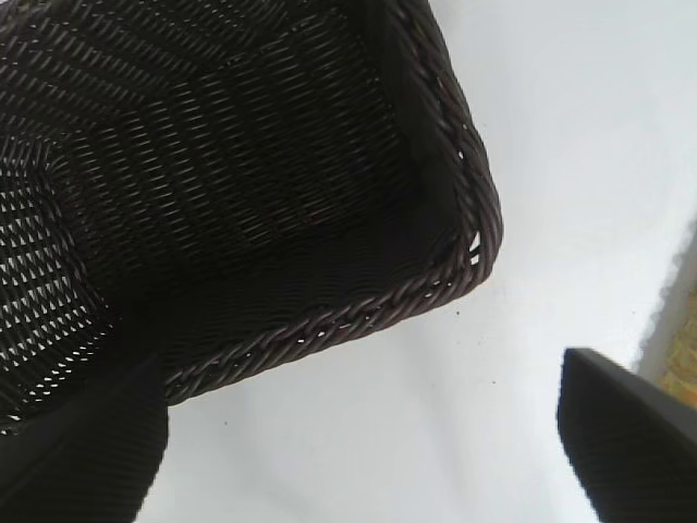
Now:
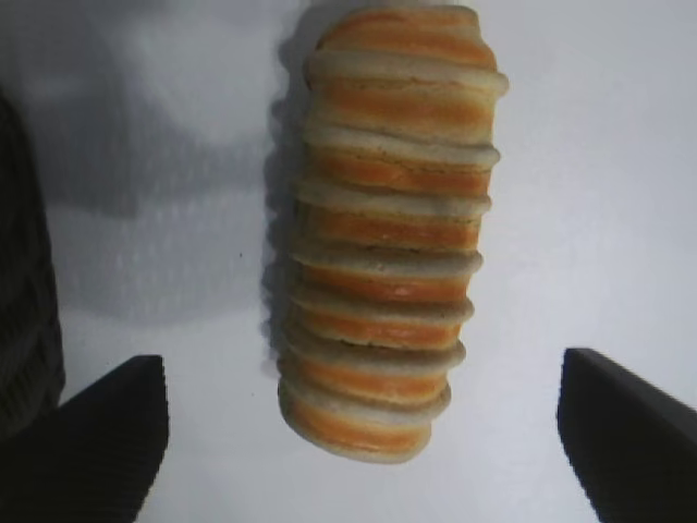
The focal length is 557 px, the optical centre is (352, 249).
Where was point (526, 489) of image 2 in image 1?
out of view
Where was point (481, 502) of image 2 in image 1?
out of view
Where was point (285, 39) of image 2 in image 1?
out of view
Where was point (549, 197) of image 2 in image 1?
out of view
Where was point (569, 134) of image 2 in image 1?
out of view
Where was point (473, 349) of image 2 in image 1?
out of view
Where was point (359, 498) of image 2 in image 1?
out of view
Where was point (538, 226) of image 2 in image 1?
out of view
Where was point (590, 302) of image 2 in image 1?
out of view
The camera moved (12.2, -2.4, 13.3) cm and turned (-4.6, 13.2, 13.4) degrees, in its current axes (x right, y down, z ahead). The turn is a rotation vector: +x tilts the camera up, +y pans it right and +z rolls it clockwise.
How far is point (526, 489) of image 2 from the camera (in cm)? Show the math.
Same point in image 1: out of view, so can't triangulate
Depth by eye: about 22.4 cm
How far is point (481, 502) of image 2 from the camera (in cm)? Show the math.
Same point in image 1: out of view, so can't triangulate
Depth by eye: about 22.2 cm
